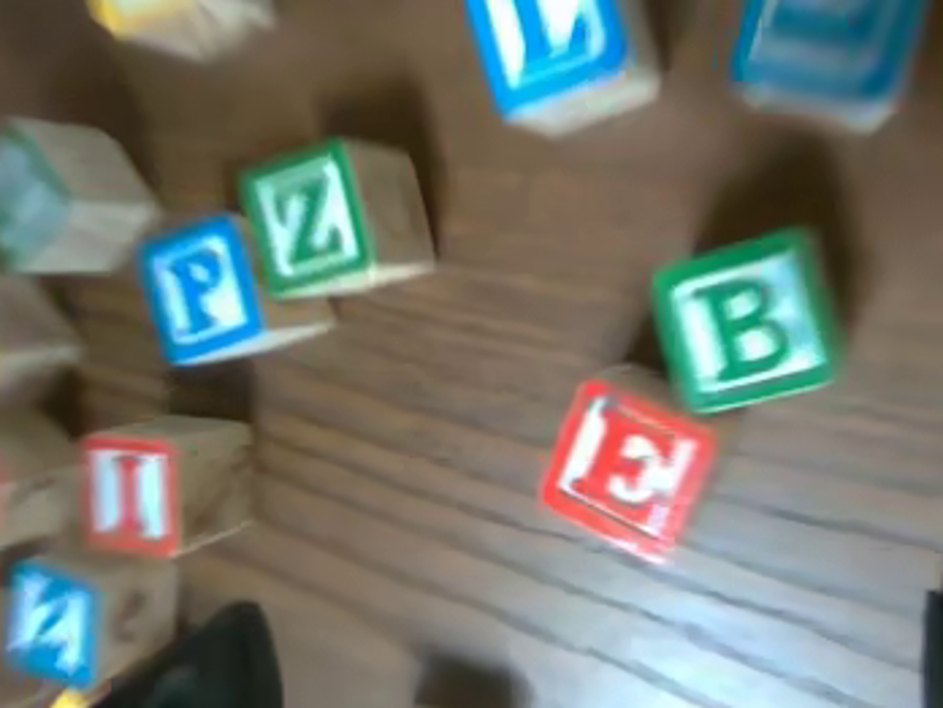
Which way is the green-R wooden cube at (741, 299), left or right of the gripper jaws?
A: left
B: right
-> B
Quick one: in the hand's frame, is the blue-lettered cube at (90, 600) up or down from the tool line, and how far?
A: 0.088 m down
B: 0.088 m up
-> A
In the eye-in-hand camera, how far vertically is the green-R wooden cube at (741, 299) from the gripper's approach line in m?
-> 0.008 m up
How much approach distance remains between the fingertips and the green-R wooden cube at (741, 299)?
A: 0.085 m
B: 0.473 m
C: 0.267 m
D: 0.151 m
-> A
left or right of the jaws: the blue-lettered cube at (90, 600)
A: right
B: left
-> B
